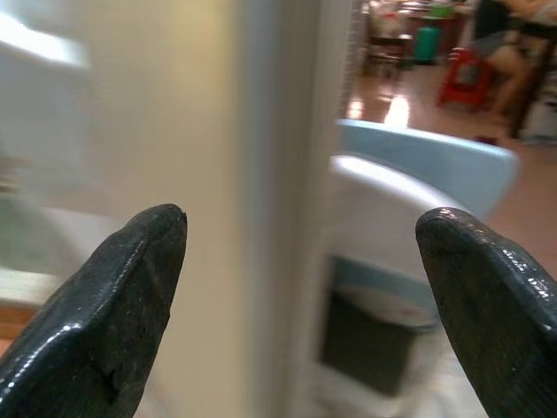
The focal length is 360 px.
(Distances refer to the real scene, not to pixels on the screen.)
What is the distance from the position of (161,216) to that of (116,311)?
3.0cm

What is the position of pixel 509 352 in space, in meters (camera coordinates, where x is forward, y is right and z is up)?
(0.064, 0.041, -0.025)

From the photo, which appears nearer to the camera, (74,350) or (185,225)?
(74,350)

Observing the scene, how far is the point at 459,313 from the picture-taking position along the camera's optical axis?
0.081 metres

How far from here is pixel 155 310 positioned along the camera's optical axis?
77mm

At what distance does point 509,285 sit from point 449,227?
2.3 cm

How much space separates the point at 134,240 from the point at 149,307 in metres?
0.014

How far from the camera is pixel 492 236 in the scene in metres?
0.078

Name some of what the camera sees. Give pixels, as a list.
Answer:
- seated person [503,31]
- red stool [464,72]

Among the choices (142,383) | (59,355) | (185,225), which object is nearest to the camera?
(59,355)

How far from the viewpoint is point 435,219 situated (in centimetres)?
9.3

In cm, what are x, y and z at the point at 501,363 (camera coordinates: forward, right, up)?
(6.6, 4.1, -2.8)

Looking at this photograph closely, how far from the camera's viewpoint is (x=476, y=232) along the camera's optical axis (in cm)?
7.8

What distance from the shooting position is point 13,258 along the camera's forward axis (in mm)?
834

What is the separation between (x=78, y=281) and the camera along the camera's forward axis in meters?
0.063

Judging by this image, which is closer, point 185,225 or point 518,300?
point 518,300

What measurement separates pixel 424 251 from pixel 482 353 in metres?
0.031

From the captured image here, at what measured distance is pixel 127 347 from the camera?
0.065 meters
